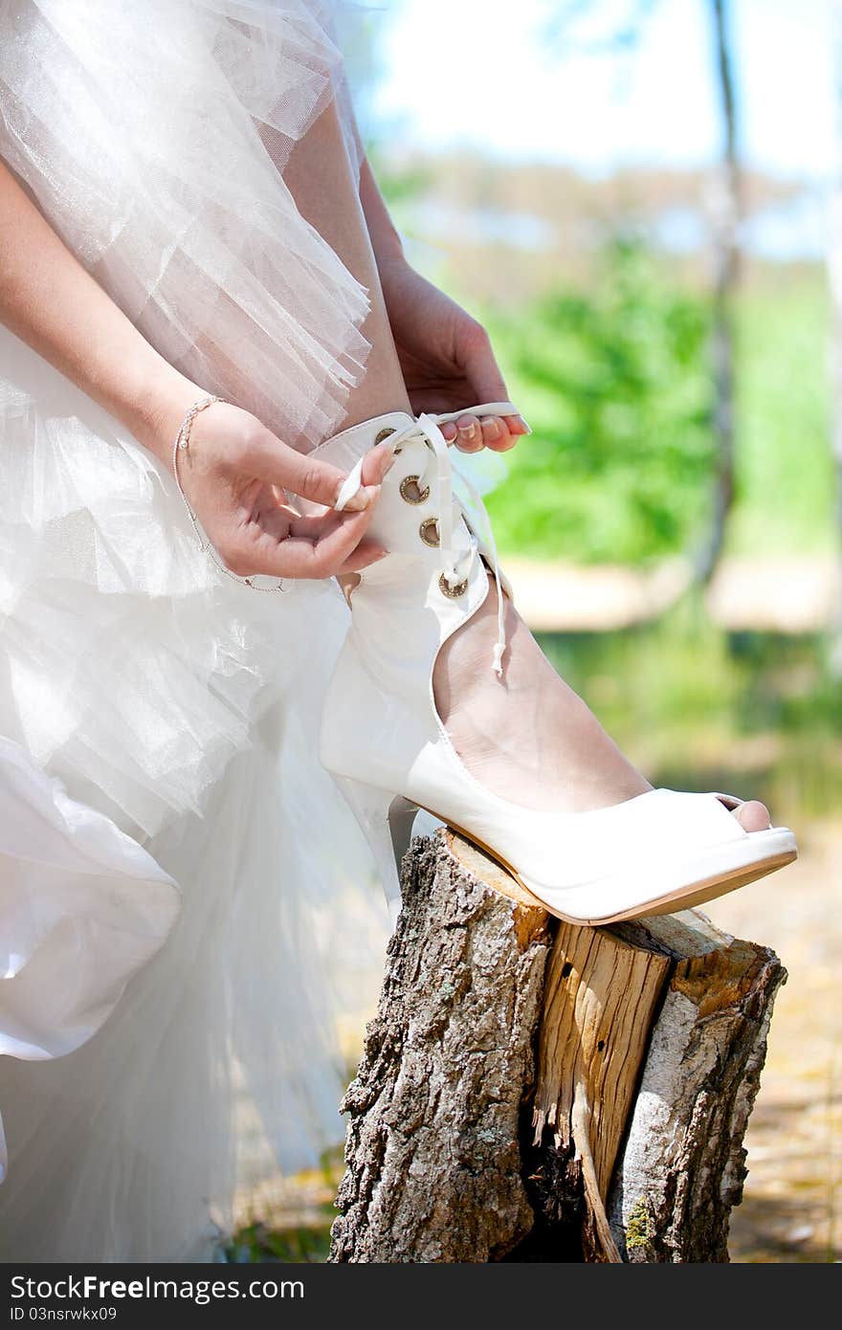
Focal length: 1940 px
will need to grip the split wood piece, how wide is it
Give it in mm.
Approx. 200 mm.
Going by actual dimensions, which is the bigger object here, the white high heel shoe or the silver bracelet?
The white high heel shoe.
